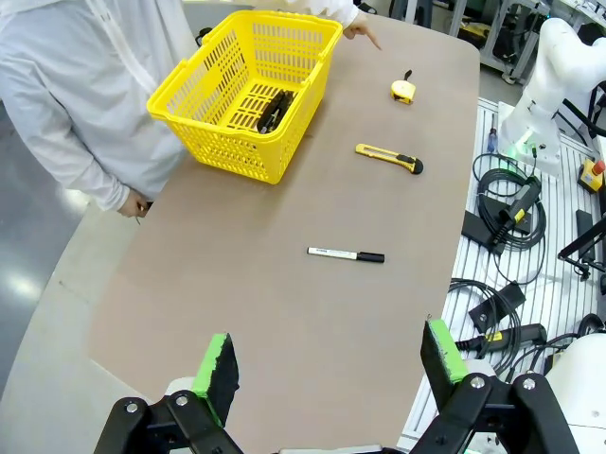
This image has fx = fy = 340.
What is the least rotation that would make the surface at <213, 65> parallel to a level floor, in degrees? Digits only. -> 82
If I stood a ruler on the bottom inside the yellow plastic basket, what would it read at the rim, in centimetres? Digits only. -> 18.4
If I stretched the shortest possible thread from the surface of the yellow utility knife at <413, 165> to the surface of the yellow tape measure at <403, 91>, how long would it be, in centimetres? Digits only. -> 16.0
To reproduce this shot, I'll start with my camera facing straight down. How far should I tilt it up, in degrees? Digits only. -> 25
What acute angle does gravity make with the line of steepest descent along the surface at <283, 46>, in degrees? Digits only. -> 7
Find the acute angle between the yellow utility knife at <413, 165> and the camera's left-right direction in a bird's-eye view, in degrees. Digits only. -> 26
